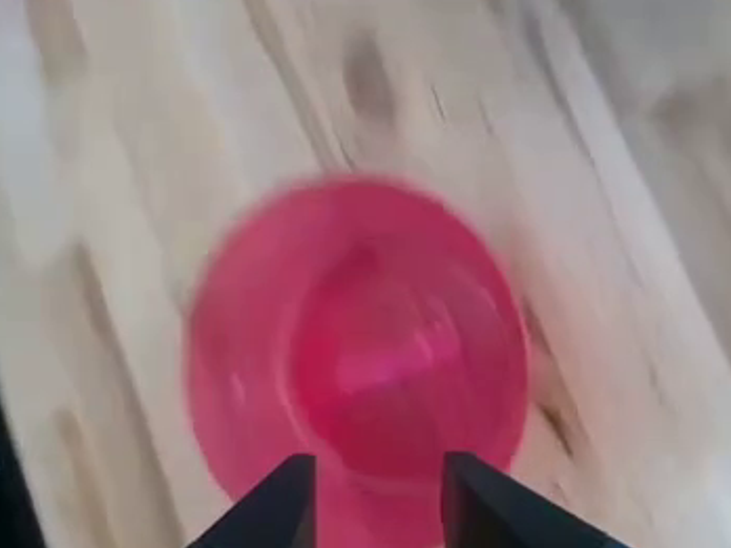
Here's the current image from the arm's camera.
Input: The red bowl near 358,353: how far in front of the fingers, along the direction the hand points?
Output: 0.135 meters
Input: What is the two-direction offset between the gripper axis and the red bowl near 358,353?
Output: right 0.003 meters and down 0.027 meters
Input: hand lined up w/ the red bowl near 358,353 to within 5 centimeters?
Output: yes
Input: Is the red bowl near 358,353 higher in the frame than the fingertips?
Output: yes
